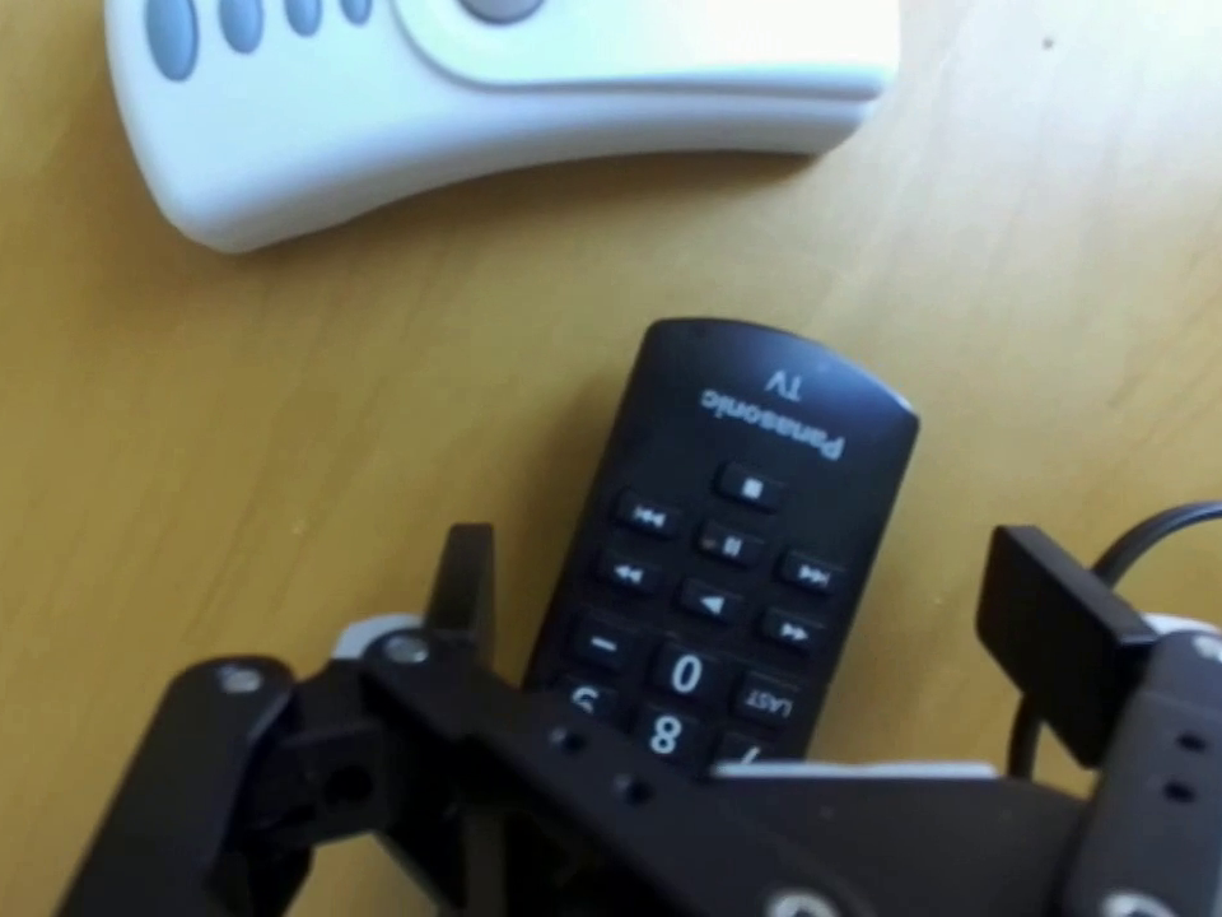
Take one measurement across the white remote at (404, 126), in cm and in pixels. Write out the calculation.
Real span ≈ 12.3 cm
Endpoints: (125, 126), (857, 126)
Apparent span = 857 - 125 = 732 px
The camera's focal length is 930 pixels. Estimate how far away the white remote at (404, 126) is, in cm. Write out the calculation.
Depth = focal length · real span / apparent span = 930 · 12.3 / 732 = 15.6 cm
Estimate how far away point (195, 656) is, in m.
0.174
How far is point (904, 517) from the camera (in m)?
0.184
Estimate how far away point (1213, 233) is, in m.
0.188
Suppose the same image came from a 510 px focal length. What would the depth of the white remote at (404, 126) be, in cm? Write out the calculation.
Depth = focal length · real span / apparent span = 510 · 12.3 / 732 = 8.6 cm
